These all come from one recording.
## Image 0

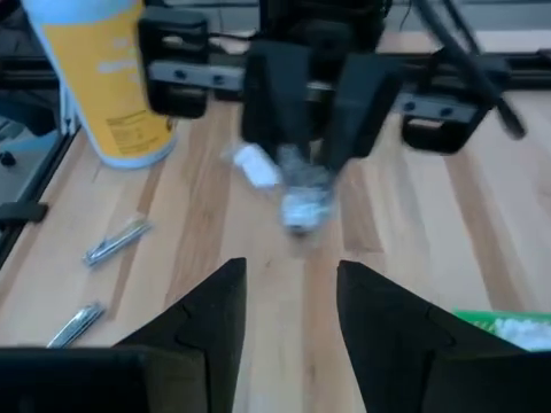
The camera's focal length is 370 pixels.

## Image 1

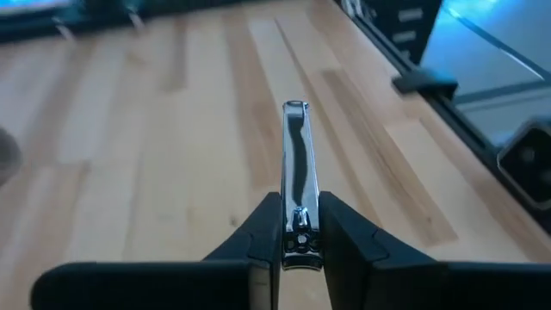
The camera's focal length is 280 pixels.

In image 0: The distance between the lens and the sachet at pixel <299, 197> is 4.9 inches.
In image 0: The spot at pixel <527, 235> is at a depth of 16.0 inches.
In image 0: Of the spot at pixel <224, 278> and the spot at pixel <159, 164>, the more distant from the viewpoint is the spot at pixel <159, 164>.
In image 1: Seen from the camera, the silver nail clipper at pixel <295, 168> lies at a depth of 4.4 inches.
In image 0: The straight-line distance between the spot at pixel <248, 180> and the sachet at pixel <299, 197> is 13.3 inches.
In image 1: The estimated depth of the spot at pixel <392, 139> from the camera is 9.4 inches.
